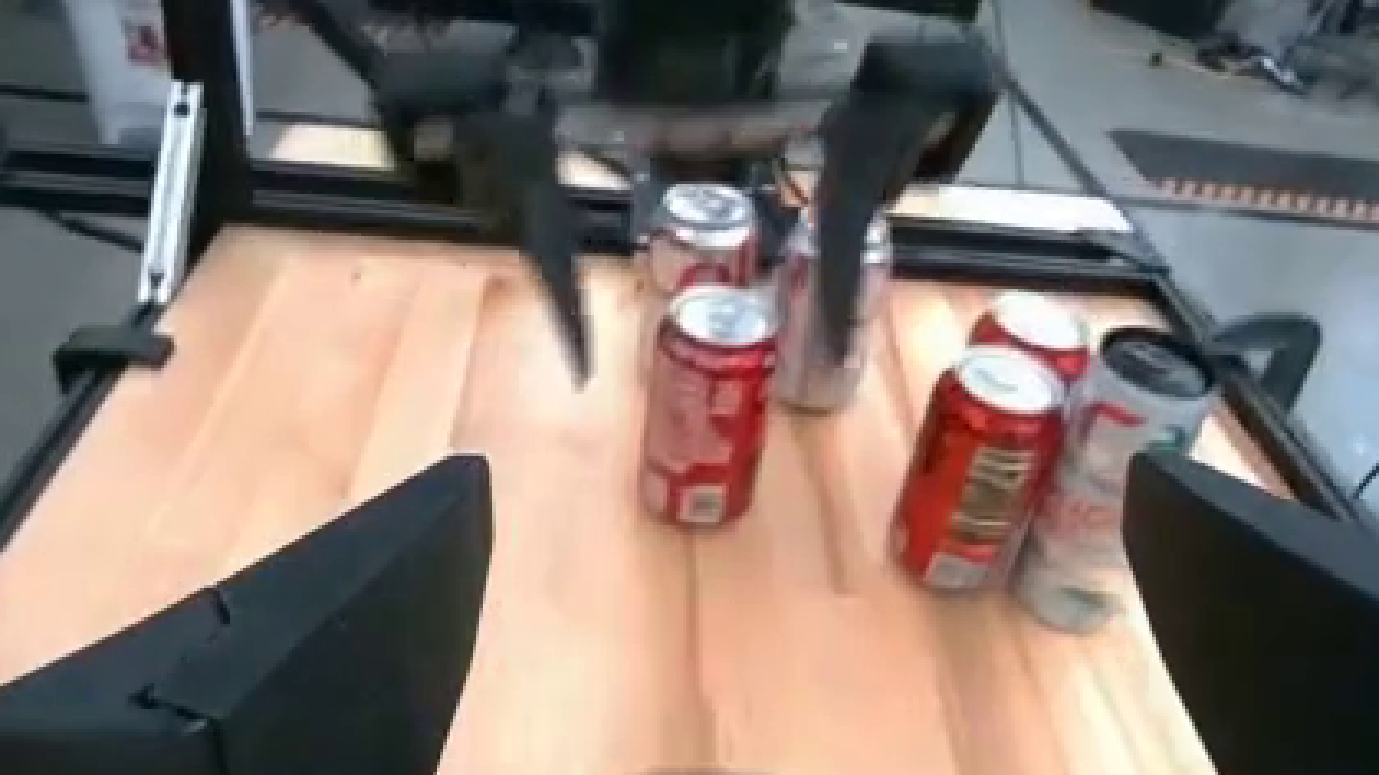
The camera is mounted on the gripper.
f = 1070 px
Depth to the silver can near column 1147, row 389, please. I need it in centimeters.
47.6 centimeters.

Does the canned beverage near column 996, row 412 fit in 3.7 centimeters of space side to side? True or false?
False.

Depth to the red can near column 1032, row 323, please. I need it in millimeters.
567 millimeters.

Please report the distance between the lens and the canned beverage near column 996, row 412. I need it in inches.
19.8 inches.

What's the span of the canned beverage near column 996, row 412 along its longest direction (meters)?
0.128 meters.

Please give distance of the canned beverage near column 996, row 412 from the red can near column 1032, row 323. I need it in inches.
3.3 inches.

